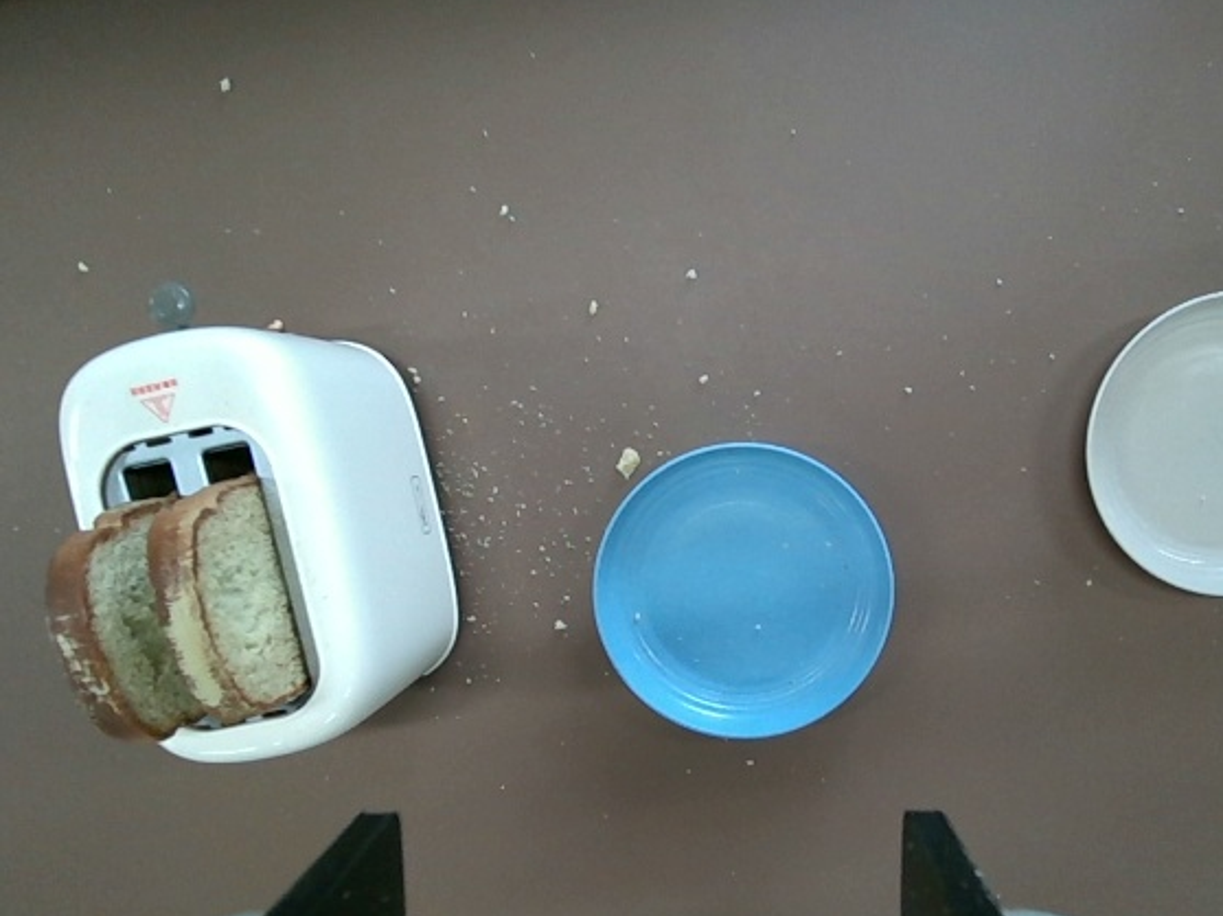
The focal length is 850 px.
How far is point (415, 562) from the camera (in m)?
0.513
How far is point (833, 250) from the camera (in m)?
0.560
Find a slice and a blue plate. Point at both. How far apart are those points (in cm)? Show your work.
Slice: at (211, 553), depth ≈ 37.1 cm
Blue plate: at (741, 570), depth ≈ 57.9 cm
Difference in the image plane ≈ 24.2 cm
Depth difference = 57.9 − 37.1 = 20.8 cm
Straight-line distance = √(difference in the image plane² + depth difference²) = √(24.2² + 20.8²) = 31.9 cm
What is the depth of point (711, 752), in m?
0.598
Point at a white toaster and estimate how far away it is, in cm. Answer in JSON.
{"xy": [167, 413], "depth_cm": 41.5}
